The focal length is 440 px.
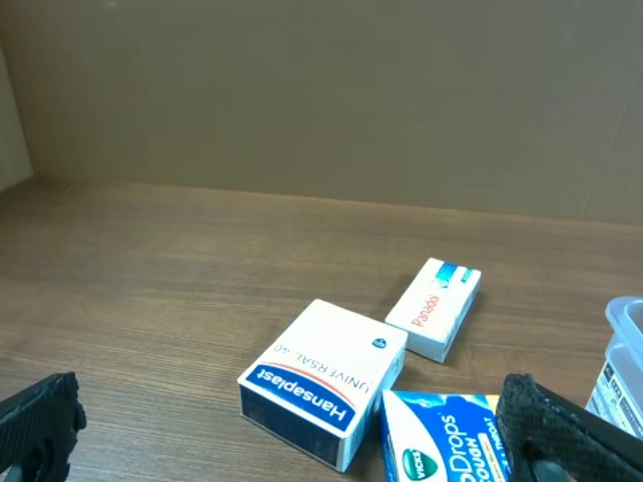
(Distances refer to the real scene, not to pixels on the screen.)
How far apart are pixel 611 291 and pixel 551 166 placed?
18.1 cm

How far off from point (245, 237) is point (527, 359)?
0.316 metres

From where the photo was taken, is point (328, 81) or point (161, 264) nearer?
point (161, 264)

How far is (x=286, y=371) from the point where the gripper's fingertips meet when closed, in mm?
197

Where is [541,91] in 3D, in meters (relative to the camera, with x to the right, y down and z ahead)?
(0.257, -0.175, 0.526)

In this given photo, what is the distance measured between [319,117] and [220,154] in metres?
0.152

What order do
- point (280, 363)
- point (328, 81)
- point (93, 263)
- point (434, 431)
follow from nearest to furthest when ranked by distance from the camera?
point (434, 431)
point (280, 363)
point (93, 263)
point (328, 81)

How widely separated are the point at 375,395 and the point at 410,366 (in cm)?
7.6

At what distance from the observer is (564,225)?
58.4cm

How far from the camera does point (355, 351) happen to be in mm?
305

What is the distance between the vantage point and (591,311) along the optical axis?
1.400ft

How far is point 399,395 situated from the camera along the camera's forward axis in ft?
0.932

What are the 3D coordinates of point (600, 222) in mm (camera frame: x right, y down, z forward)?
(368, -24, 596)

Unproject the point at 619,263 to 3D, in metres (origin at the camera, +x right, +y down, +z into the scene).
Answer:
(0.334, 0.025, 0.508)

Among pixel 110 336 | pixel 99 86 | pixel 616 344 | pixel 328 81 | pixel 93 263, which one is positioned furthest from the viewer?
pixel 99 86

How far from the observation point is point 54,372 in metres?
0.317

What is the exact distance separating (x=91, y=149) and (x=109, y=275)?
292 mm

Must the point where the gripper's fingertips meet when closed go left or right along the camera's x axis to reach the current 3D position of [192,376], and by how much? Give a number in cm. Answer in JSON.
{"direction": "left", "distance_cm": 9.1}

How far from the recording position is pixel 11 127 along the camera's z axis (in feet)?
1.985

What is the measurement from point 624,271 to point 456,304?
24.5 cm

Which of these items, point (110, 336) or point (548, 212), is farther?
point (548, 212)

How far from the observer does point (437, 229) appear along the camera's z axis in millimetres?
559

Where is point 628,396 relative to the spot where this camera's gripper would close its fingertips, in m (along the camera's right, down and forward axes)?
(0.144, 0.035, 0.106)

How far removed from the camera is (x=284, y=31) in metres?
0.523

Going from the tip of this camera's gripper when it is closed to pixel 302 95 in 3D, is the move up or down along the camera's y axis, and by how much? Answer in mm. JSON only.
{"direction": "up", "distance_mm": 221}

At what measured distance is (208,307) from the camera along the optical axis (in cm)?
39.9

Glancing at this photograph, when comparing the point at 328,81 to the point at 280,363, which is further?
the point at 328,81
